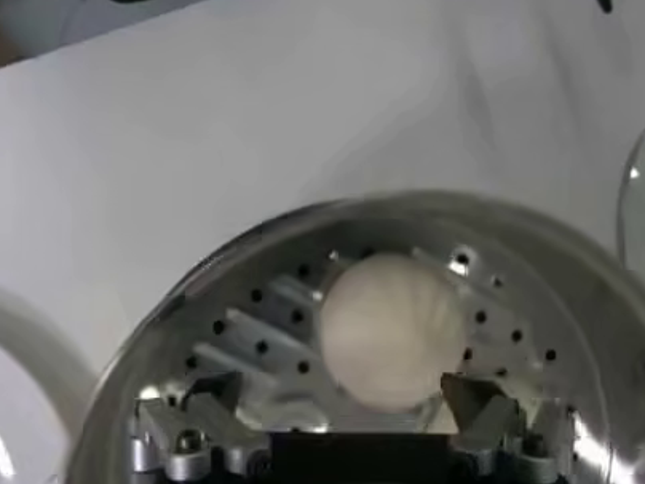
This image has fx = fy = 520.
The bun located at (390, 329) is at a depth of 9.7 in.
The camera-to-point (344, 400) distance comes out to 11.0 in.
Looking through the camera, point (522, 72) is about 18.1 in away.
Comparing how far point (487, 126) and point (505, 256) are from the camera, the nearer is point (505, 256).
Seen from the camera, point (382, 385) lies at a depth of 10.0 in.
